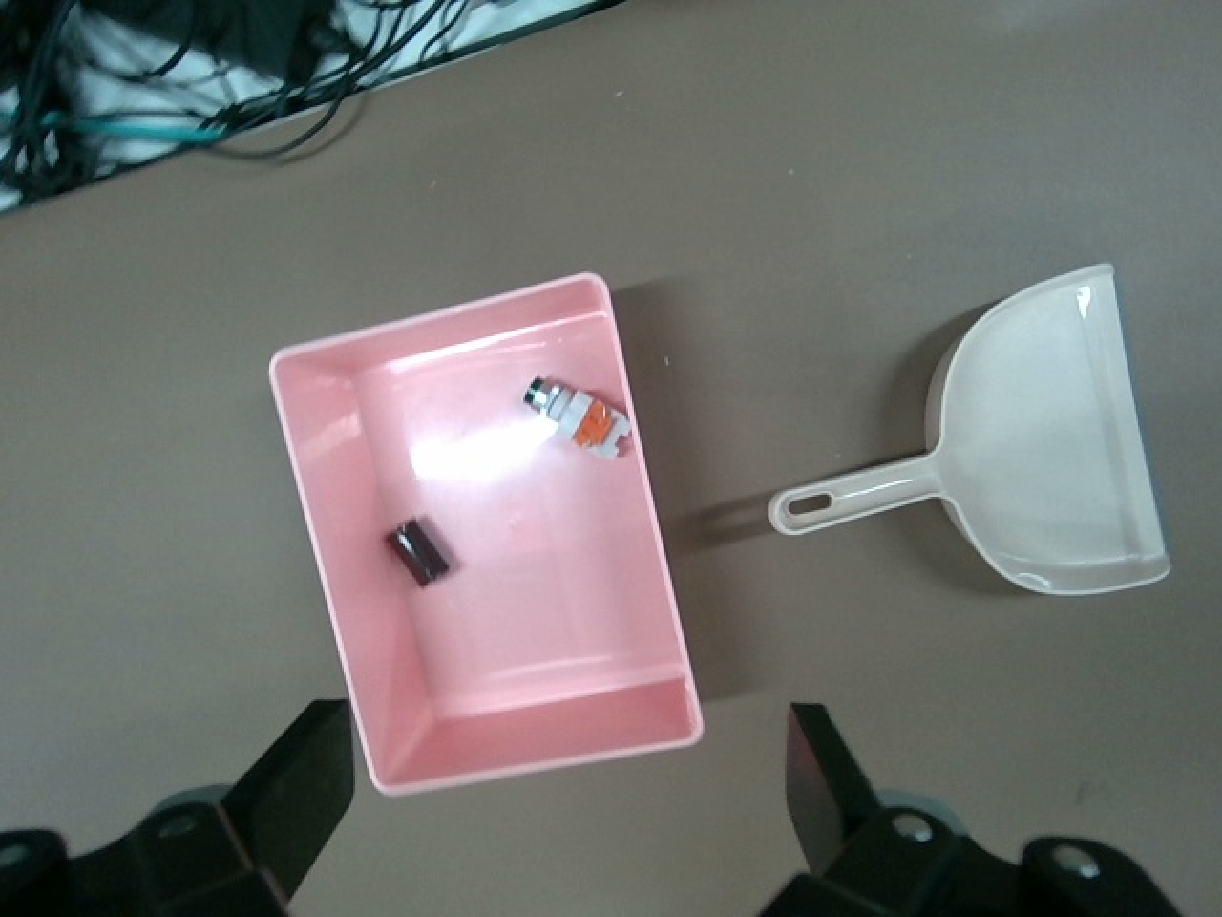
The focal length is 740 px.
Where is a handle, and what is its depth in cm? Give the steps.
Position in the image: (833, 501)
Endpoints: (769, 519), (936, 471)
Apparent size = √((936 − 769)² + (519 − 471)²) = 174 px
True size ≈ 13.0 cm
Distance from the camera = focal length × true size / apparent size = 740 × 13.0 / 174 = 55.3 cm
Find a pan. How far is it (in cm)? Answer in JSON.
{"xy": [1033, 463], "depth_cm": 55.6}
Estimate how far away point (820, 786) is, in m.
0.125
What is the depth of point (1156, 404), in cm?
54.8
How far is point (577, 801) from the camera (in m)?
0.614
